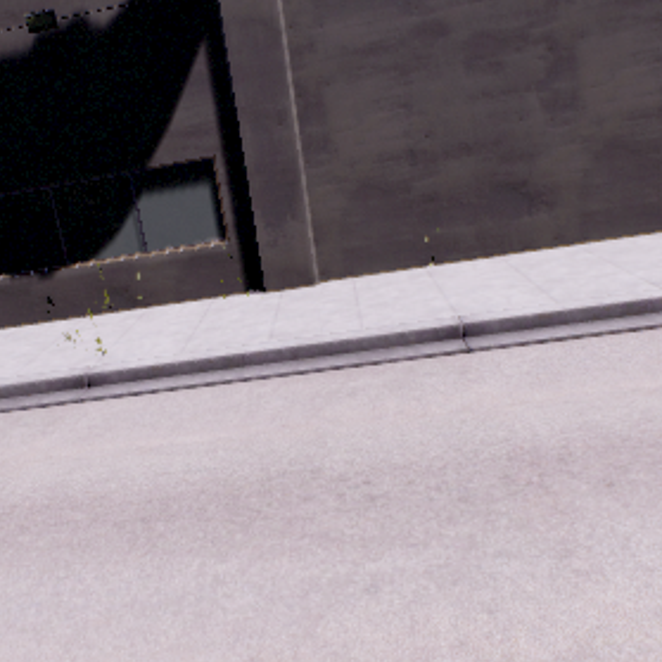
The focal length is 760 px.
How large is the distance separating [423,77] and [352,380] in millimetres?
6126

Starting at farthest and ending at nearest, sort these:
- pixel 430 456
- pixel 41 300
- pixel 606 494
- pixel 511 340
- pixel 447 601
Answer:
pixel 41 300, pixel 511 340, pixel 430 456, pixel 606 494, pixel 447 601

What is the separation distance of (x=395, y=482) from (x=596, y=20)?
371 inches

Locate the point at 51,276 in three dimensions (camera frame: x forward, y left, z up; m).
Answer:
(13.63, 5.21, 0.96)

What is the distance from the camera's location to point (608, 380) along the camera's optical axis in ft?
26.6

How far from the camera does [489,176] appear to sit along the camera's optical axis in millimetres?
13378

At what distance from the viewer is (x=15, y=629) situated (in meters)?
4.86

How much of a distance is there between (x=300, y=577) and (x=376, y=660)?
40.8 inches

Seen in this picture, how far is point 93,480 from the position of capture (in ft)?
23.6

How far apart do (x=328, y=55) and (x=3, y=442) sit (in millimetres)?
8077

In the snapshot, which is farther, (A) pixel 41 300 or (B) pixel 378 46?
(A) pixel 41 300

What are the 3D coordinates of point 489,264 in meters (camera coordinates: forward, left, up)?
(13.17, -2.53, 1.01)

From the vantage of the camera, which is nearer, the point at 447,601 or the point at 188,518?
the point at 447,601

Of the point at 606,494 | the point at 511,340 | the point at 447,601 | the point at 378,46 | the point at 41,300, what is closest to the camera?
the point at 447,601

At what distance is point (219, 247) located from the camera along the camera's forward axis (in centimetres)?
1357

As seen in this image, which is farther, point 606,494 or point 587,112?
point 587,112

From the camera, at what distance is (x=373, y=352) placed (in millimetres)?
9899

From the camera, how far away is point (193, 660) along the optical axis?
439cm

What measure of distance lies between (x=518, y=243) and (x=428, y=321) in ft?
13.8

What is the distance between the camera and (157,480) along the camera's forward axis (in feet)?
23.0

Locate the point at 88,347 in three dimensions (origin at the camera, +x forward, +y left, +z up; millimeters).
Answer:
(11466, 3807, -299)

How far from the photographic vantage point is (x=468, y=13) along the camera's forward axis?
502 inches

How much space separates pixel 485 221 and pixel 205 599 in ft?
32.4
